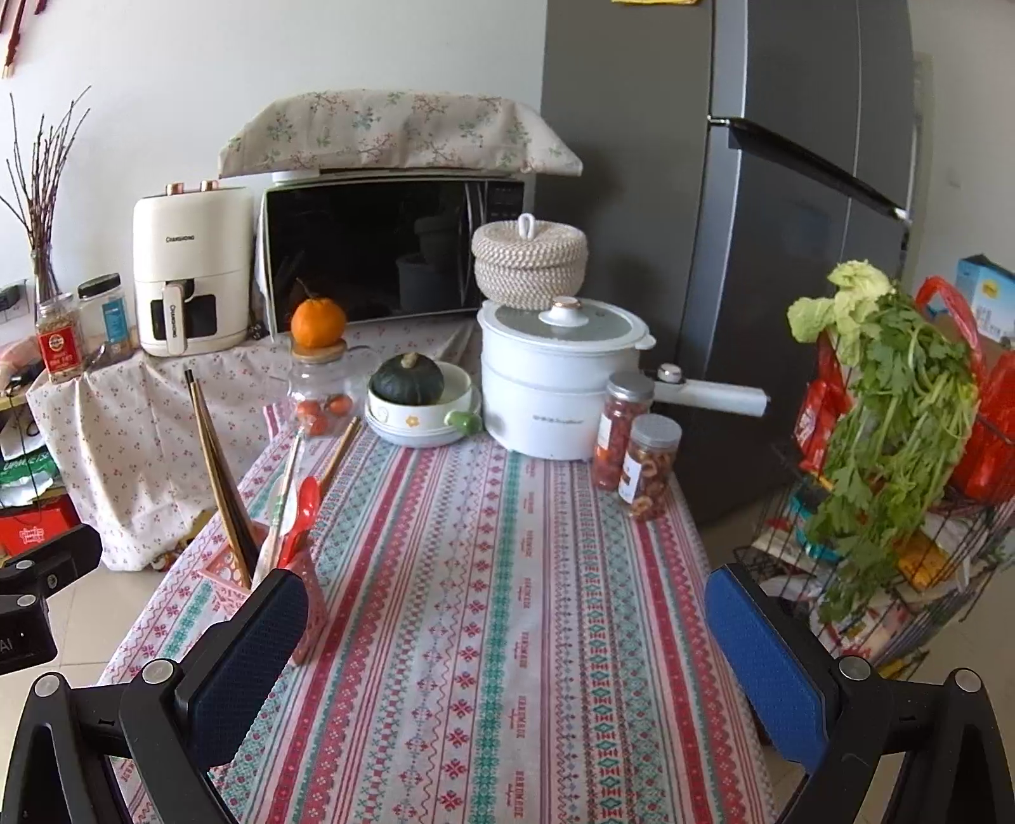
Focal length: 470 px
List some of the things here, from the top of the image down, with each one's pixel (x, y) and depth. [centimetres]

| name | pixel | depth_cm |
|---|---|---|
| gray refrigerator | [734, 153] | 55.9 |
| black microwave oven | [392, 243] | 72.9 |
| white air fryer | [193, 250] | 61.1 |
| woven lidded basket | [528, 262] | 60.1 |
| orange fruit | [316, 322] | 61.6 |
| white electric cooking pot | [546, 374] | 57.4 |
| dark green pumpkin | [411, 378] | 64.0 |
| glass jar with lid | [327, 386] | 68.0 |
| glass jar with lid | [630, 393] | 53.9 |
| white bowl | [457, 394] | 66.9 |
| white bowl | [443, 435] | 64.9 |
| glass jar with lid | [654, 439] | 50.1 |
| green leafy vegetable | [894, 455] | 27.5 |
| red plastic spoon | [309, 494] | 32.2 |
| pink utensil basket | [229, 594] | 31.5 |

